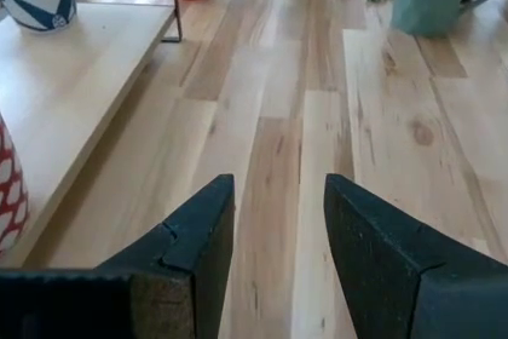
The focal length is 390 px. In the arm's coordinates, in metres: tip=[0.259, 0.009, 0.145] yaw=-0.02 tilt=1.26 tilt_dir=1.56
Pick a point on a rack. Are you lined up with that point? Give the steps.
Rack: pixel (75, 85)
Going straight down, the gripper lands: below the image
Gap right in the image ≈ -0.171 m
Gap up in the image ≈ 0.223 m
Image right, in the arm's axes = (cos(yaw), sin(yaw)) = (cos(-0.02), sin(-0.02)) = (1.000, -0.020)
Image up, in the arm's axes = (-sin(yaw), cos(yaw)) = (0.020, 1.000)
Move = gap right · image right + gap up · image up = -0.171 · (1.000, -0.020) + 0.223 · (0.020, 1.000) = (-0.167, 0.226) m
Target = tip + move = (0.259, 0.009) + (-0.167, 0.226) = (0.092, 0.235) m
Length of the move = √((-0.167)² + 0.226²) = 0.281 m
Lined up (within 0.02 m)? 0.281 ≥ 0.02, so no
